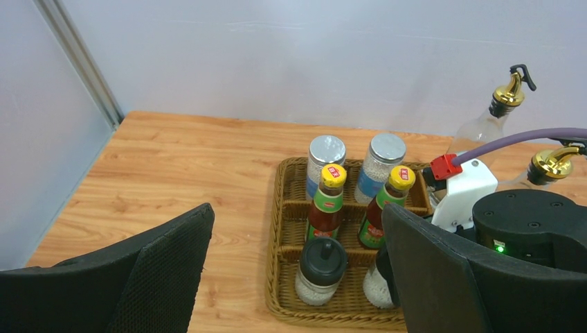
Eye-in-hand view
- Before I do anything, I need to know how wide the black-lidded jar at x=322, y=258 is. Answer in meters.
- roughly 0.057 meters
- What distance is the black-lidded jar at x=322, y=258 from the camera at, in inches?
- It's about 15.3 inches away.
